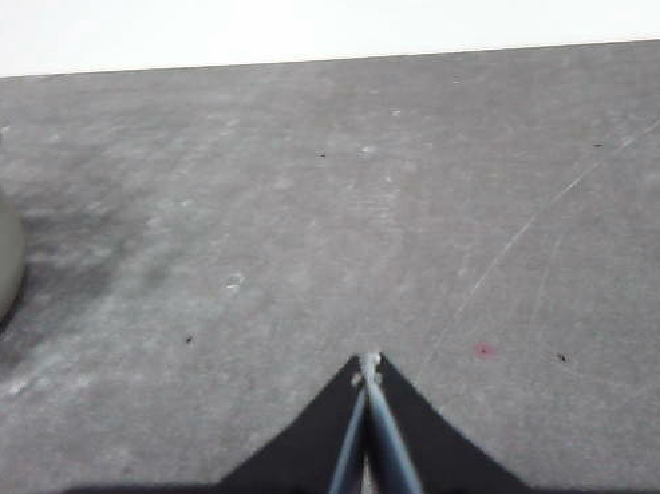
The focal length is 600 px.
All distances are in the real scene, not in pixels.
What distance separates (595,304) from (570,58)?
1.427ft

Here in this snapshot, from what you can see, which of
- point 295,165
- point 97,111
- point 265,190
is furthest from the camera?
point 97,111

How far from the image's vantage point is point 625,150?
17.86 inches

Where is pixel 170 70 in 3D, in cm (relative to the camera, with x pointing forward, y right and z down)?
(79.7, -20.4, -22.8)

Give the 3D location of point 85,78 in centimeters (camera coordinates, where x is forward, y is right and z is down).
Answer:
(81.0, -31.6, -21.8)

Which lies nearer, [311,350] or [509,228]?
[311,350]

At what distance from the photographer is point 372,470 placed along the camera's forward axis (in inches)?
4.58

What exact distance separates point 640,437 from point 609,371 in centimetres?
3.7

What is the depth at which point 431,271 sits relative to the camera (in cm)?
35.7

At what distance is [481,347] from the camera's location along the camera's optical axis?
0.30 m

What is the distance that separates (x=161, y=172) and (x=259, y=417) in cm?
30.6

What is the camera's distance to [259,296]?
0.36 meters

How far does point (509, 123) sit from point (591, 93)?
10.2 cm

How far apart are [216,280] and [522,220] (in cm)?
20.1

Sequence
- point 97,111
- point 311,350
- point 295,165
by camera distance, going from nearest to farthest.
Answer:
point 311,350
point 295,165
point 97,111

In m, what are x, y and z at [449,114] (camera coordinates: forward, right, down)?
(0.561, 0.112, -0.124)

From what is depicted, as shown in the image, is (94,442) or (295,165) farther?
(295,165)

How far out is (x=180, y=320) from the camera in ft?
1.15

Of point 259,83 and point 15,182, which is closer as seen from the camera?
point 15,182

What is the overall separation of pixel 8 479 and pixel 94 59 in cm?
67.5

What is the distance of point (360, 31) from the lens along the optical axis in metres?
0.74

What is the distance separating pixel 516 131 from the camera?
20.10 inches

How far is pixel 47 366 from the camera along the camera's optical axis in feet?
1.09
